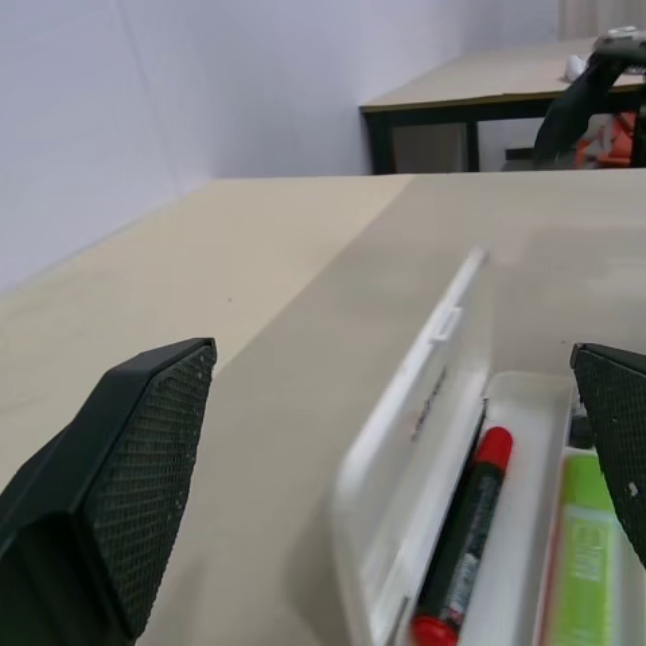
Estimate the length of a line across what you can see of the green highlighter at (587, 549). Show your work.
Physical size ≈ 2.5 cm
Opposite edges: (557, 549), (619, 551)
Size in pixels = √((619 - 557)² + (551 - 549)²) = 62 px
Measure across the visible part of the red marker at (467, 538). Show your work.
Physical size ≈ 1.8 cm
Opposite edges: (443, 531), (484, 543)
Size in pixels = √((484 - 443)² + (543 - 531)²) = 43 px
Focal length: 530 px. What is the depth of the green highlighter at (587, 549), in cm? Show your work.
Distance from the camera = focal length × physical size / size in pixels = 530 × 2.5 / 62 = 21.4 cm
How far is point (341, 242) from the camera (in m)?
0.58
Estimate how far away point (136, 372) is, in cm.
7.7
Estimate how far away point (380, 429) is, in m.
0.16
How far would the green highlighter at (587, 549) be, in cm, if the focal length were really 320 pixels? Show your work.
Distance from the camera = focal length × physical size / size in pixels = 320 × 2.5 / 62 = 12.9 cm
